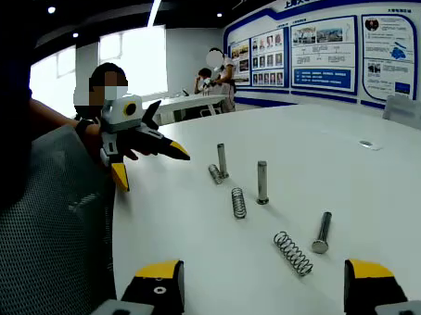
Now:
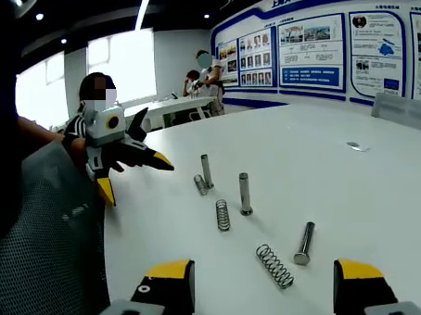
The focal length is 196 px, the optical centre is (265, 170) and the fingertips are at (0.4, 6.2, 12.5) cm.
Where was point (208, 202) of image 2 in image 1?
[223, 190]
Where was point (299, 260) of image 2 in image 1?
[318, 248]
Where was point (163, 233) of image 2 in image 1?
[176, 220]
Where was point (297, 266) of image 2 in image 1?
[314, 254]
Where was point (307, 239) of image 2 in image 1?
[324, 228]
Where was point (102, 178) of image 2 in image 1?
[117, 163]
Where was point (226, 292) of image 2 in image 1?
[241, 280]
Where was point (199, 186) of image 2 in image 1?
[214, 176]
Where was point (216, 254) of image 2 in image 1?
[231, 241]
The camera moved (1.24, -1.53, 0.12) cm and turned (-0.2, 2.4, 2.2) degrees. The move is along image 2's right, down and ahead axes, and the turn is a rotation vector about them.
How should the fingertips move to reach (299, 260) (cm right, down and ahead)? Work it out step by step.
Match in image 1: (318, 248)
Lens distortion: too large to triangulate
Depth ≈ 18.2 cm
Right of the camera ≈ 3.5 cm
Down from the camera ≈ 9.1 cm
Offset = (right, down, depth) - fingertips = (3.5, 9.1, 18.2) - (0.4, 6.2, 12.5) = (3.1, 2.9, 5.7) cm
Between the fingers? no
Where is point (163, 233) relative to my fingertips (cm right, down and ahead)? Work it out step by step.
Match in image 1: (176, 220)
Lens distortion: too large to triangulate
Depth ≈ 22.7 cm
Right of the camera ≈ -13.5 cm
Down from the camera ≈ 8.3 cm
Offset = (right, down, depth) - fingertips = (-13.5, 8.3, 22.7) - (0.4, 6.2, 12.5) = (-13.9, 2.1, 10.2) cm
Between the fingers? no
